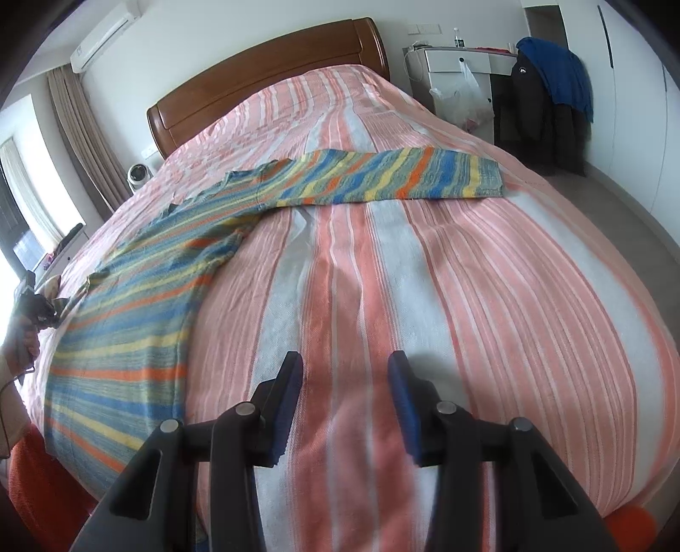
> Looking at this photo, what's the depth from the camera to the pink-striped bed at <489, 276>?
0.137 m
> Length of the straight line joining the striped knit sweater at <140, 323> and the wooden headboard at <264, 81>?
1.750 m
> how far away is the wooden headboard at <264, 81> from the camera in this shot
1.212 m
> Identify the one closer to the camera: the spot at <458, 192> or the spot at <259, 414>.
the spot at <259, 414>
